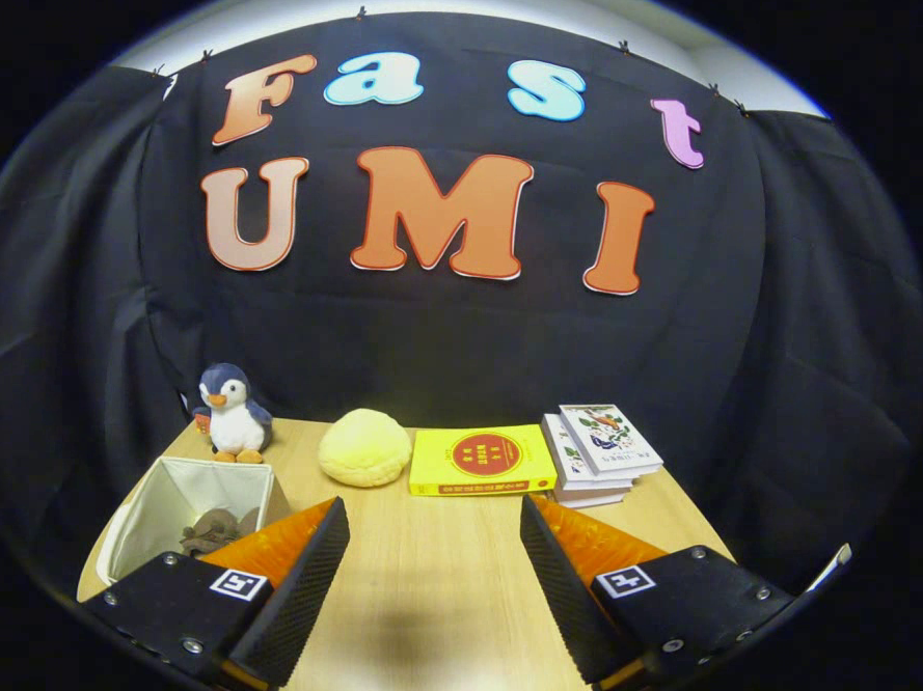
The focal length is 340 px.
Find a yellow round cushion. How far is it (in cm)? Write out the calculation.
Pixel: (364, 447)
Endpoints: (321, 440), (411, 458)
Apparent size = √((411 − 321)² + (458 − 440)²) = 92 px
Actual size ≈ 16.2 cm
Distance = focal length × actual size / apparent size = 340 × 16.2 / 92 = 59.9 cm
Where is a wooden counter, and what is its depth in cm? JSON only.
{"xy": [429, 588], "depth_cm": 38.0}
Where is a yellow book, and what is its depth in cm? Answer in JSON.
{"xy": [483, 461], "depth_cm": 60.7}
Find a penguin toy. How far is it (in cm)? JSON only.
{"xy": [234, 412], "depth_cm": 57.2}
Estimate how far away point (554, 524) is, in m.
0.114
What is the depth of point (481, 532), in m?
0.498
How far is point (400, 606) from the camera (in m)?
0.344
